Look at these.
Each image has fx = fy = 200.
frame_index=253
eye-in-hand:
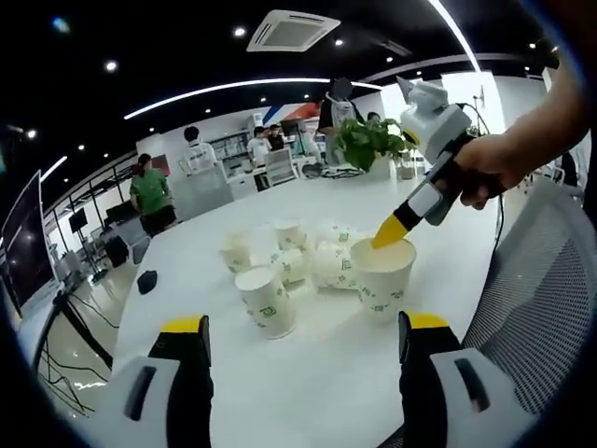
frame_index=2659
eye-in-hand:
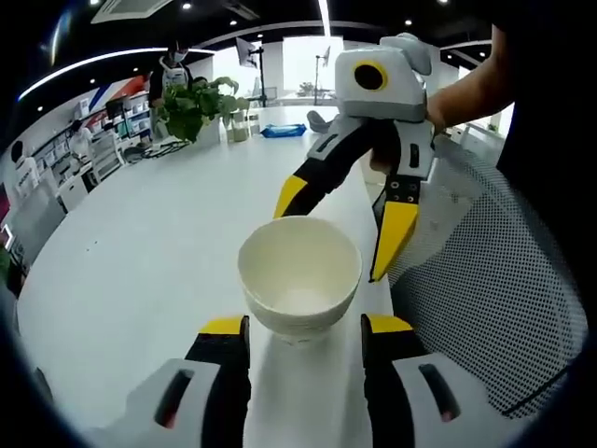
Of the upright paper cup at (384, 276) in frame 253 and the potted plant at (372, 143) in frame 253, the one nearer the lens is the upright paper cup.
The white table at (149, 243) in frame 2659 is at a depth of 274 mm.
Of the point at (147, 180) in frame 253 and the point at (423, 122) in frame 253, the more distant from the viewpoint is the point at (147, 180) in frame 253.
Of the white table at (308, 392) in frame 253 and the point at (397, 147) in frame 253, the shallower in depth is the white table at (308, 392) in frame 253.
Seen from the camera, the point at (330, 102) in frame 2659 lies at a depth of 2809 mm.
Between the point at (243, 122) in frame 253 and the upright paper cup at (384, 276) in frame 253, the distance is 6131 mm.
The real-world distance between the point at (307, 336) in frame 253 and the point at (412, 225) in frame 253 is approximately 183 mm.
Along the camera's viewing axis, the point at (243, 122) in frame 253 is 5163 mm out.
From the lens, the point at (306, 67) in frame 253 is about 3598 mm away.
